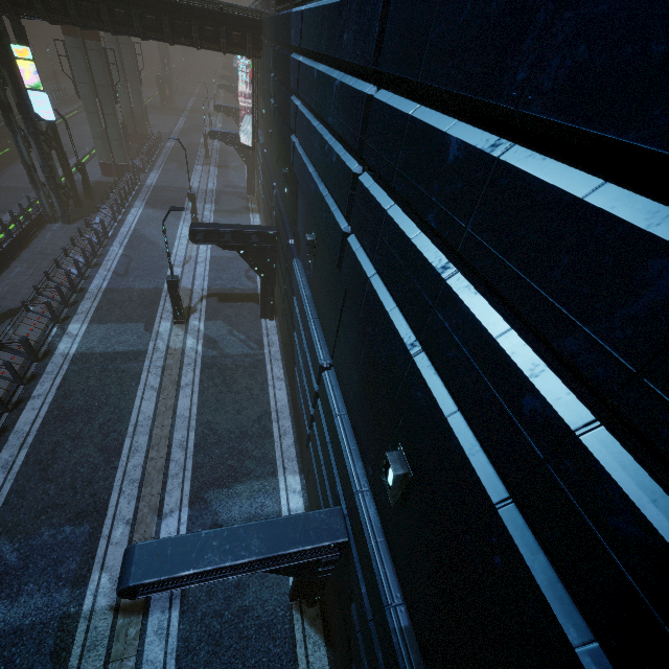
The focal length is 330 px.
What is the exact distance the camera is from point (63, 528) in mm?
9406

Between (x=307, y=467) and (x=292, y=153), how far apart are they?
982 cm

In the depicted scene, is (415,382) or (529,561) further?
(415,382)

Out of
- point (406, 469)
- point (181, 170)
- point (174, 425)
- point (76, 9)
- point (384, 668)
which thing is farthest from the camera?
point (181, 170)

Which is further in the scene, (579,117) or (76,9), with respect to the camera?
(76,9)

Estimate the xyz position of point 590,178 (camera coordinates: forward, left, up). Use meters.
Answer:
(1.72, -1.31, 0.80)

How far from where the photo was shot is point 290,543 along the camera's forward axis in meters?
5.60

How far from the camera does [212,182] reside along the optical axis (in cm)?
3155

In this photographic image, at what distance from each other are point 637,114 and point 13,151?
48413mm

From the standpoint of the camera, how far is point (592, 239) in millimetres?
1646

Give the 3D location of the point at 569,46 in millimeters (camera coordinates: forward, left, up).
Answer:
(1721, -1207, 1481)

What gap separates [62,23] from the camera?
16297 mm

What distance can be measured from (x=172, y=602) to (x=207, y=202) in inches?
1069

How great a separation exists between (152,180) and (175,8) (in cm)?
1611

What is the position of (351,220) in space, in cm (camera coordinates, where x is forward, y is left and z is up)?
(509, -26, 174)

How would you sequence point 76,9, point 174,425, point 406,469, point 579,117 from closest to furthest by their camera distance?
point 579,117, point 406,469, point 174,425, point 76,9

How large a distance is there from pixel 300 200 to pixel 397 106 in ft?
23.3

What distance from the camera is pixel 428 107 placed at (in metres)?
3.21

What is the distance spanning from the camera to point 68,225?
21781 mm

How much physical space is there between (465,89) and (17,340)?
17.6 meters

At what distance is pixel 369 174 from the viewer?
4.65m

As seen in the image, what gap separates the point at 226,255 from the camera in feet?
71.8

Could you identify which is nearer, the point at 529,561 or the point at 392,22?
the point at 529,561
